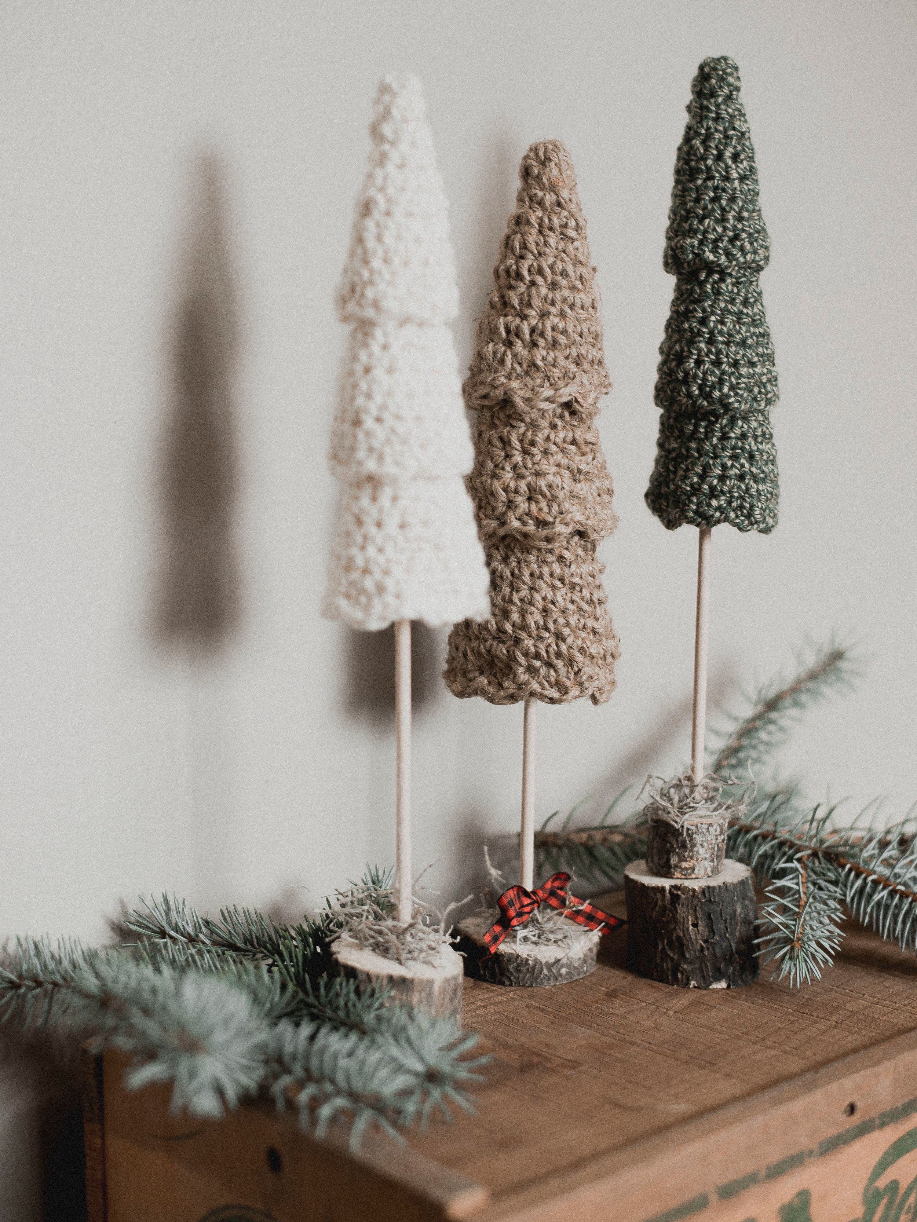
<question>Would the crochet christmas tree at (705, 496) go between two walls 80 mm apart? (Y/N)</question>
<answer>Y</answer>
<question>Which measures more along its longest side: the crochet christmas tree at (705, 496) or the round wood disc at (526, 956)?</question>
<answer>the crochet christmas tree</answer>
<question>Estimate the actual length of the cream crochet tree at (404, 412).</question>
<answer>It's about 299 mm long.</answer>
